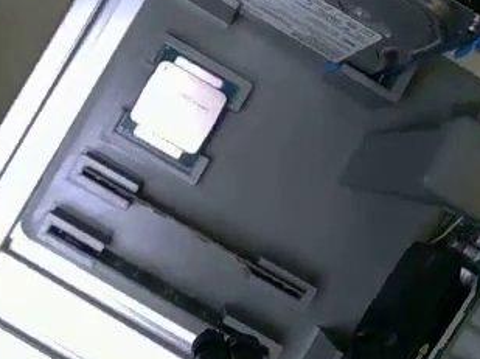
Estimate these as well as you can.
The breadth of the square silver processor chip seen at 177,111 is about 4.2 centimeters.
